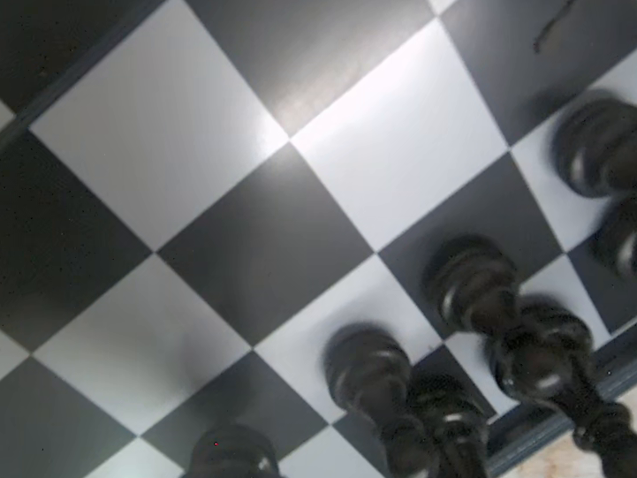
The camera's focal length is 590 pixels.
- Which one's nearer, point (39, 132) or point (440, 276)?
= point (39, 132)
- From the camera's point of view, is point (250, 113) or point (595, 223) farther away?
= point (595, 223)
- How far is point (608, 61) from me, looking through this camera in centimeters?
= 10.3
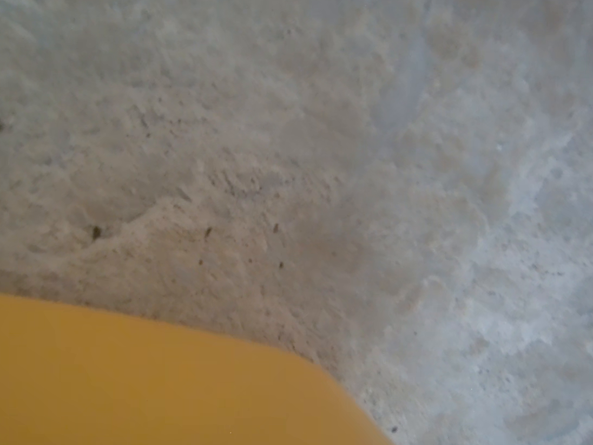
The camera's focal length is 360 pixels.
- Which one's nearer, point (267, 263) or point (479, 272)?
= point (267, 263)
- How far is point (179, 269) from me, looking through this camera in centimeters?
= 8.6
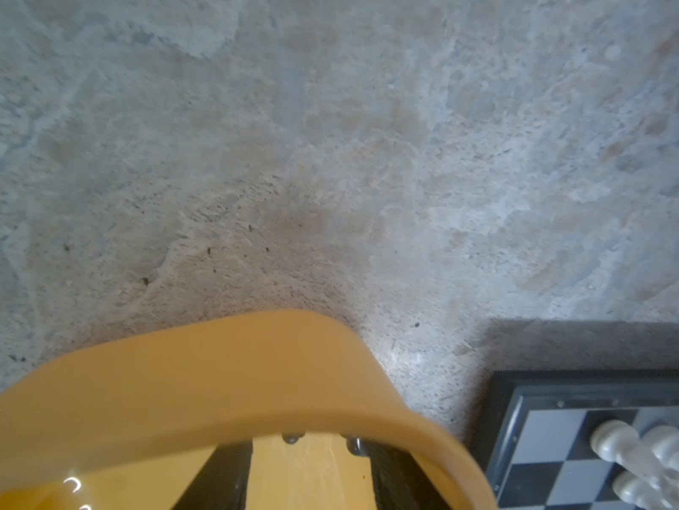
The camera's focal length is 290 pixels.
- Which one's nearer, point (277, 276) or point (575, 483)?
= point (277, 276)
- How far is point (548, 306) from me, looking through this camera in centimeters?
= 13.8
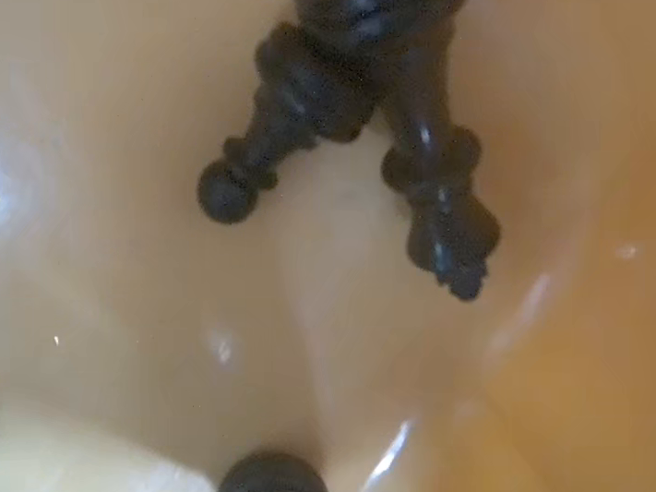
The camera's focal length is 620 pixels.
- Which one's nearer, point (434, 86) or point (74, 415)?
= point (434, 86)
- How far is point (569, 225) from me, looking through this camera in centimeters?
= 10.0
